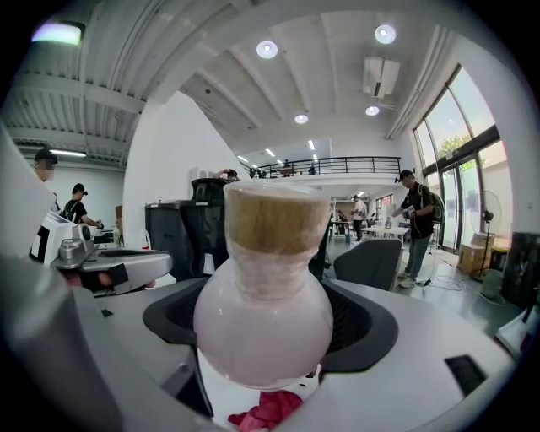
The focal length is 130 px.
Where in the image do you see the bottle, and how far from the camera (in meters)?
(263, 312), 0.065 meters

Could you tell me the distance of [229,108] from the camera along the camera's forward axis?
4113 millimetres

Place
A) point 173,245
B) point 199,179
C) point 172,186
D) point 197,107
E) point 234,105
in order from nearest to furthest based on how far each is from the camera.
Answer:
point 199,179 → point 173,245 → point 172,186 → point 197,107 → point 234,105

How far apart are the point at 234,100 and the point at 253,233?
225.09 inches

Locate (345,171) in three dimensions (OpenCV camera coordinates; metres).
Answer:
(3.295, -1.883, 4.755)

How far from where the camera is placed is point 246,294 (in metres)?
0.072

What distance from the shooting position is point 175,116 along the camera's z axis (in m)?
1.605

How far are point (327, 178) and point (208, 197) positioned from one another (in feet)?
17.309

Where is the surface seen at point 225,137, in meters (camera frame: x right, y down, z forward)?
(-2.023, -3.810, 5.410)

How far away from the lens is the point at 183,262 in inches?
43.01

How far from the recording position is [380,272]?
0.545 metres

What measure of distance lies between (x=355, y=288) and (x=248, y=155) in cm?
722.6

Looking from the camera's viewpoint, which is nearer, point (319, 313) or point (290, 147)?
point (319, 313)

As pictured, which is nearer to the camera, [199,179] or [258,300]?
[258,300]

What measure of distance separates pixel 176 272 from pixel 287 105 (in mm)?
6145

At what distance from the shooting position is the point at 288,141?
16.990 ft

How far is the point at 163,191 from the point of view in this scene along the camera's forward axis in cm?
163.8

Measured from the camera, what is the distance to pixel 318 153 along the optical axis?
533.8cm
